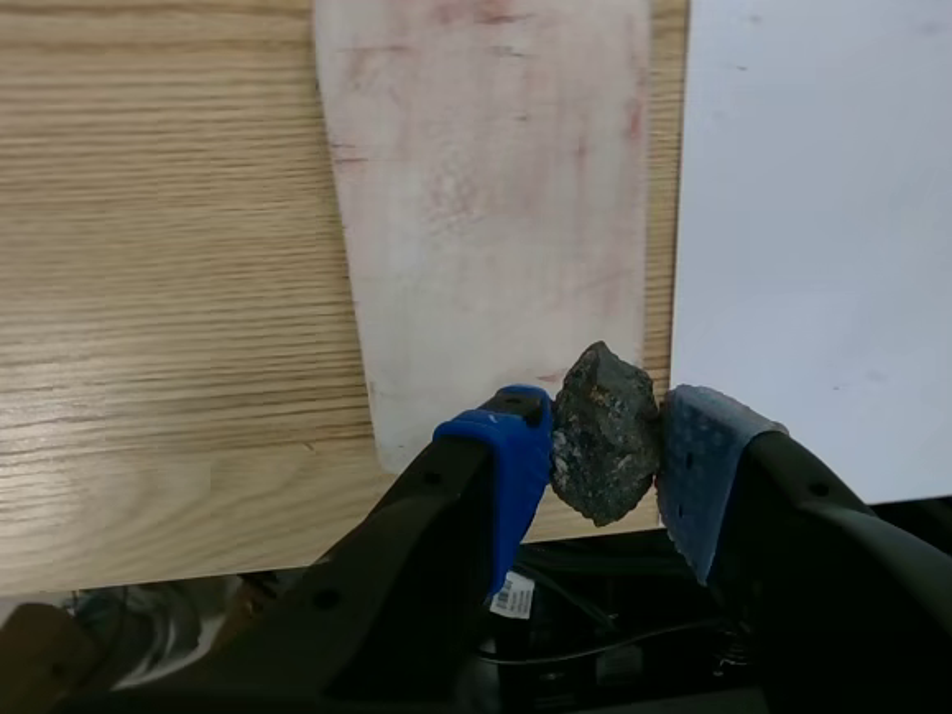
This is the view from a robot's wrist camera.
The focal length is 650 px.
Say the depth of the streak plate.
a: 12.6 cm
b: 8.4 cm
a

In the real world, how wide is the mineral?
2.2 cm

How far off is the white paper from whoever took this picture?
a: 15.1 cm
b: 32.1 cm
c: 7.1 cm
a

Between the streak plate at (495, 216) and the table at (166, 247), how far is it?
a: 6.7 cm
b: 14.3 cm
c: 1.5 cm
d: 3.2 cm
a

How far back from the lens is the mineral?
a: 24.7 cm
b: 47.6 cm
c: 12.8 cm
c

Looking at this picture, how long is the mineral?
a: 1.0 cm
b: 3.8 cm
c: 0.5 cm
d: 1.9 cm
b

